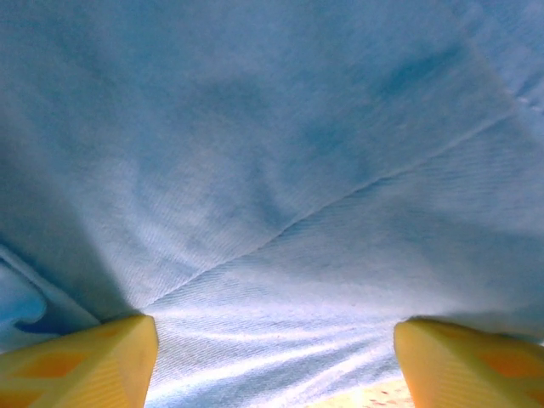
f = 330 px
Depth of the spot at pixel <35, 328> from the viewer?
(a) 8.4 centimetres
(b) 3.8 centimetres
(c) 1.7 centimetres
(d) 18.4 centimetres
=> (a)
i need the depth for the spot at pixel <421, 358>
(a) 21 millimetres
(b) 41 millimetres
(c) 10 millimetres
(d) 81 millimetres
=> (d)
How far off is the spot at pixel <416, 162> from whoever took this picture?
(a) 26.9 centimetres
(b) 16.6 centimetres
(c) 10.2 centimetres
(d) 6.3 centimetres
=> (d)
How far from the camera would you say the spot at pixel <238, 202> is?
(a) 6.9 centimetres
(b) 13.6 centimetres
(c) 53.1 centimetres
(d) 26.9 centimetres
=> (a)
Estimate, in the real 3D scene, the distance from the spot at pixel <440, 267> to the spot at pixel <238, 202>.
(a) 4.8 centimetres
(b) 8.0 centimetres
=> (a)
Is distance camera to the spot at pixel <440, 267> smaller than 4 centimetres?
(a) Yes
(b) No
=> (b)
